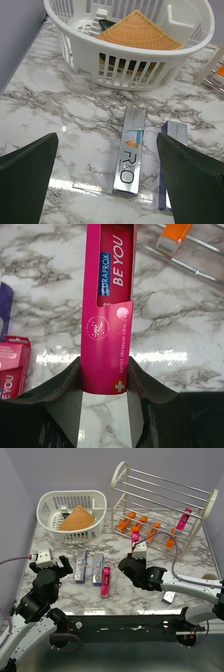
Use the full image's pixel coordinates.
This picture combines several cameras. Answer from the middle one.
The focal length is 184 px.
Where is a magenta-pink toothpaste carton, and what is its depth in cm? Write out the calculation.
Location: (107, 308)
Endpoints: (82, 307), (132, 310)
Apparent size = √((132 − 82)² + (310 − 307)²) = 50 px
True size ≈ 3.4 cm
Depth = focal length × true size / apparent size = 184 × 3.4 / 50 = 12.5 cm
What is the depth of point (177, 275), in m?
0.34
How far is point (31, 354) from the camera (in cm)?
29.8
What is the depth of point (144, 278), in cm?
34.0
